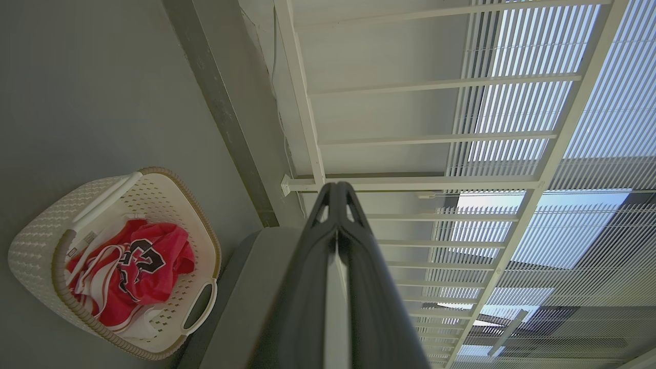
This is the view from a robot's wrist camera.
depth of the surface at 273,130 = 0.983 metres
depth of the surface at 159,306 = 0.445 metres
depth of the surface at 87,258 = 0.382 metres
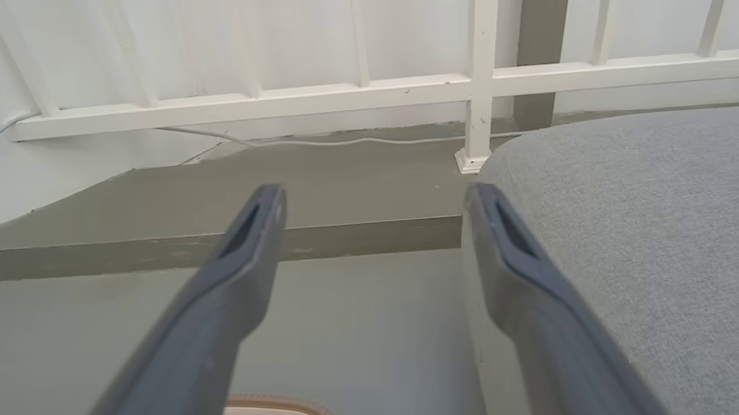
depth of the surface at 70,389 = 0.658 metres
depth of the surface at 671,246 = 0.312 metres
depth of the surface at 274,338 = 0.692 metres
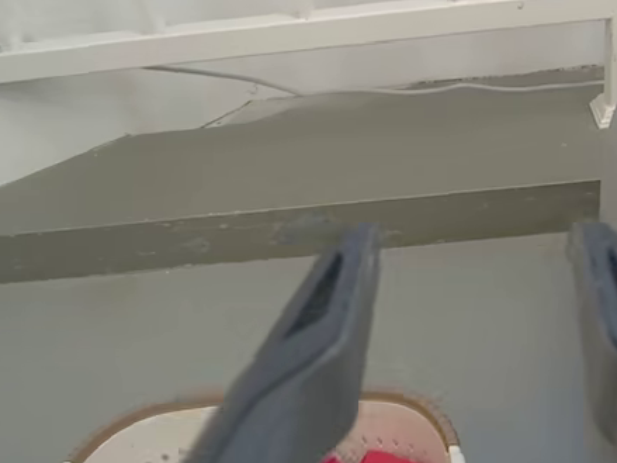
depth of the surface at 590,96 = 0.914 metres
depth of the surface at 135,321 = 0.861 metres
depth of the surface at 458,360 = 0.684 metres
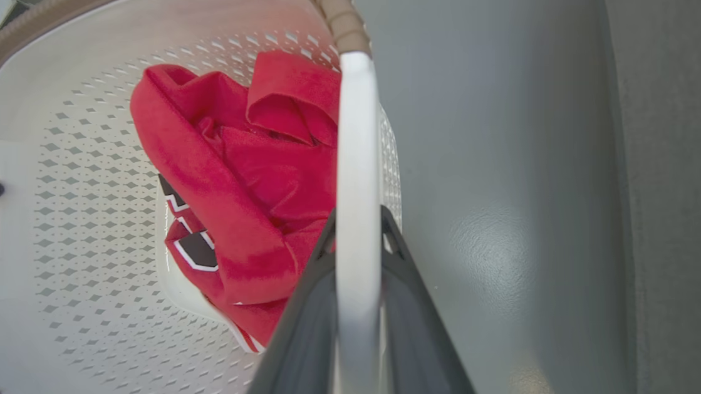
depth of the surface at 656,270 = 0.158 metres
depth of the surface at 656,66 = 0.154 metres
depth of the surface at 185,64 = 0.183 metres
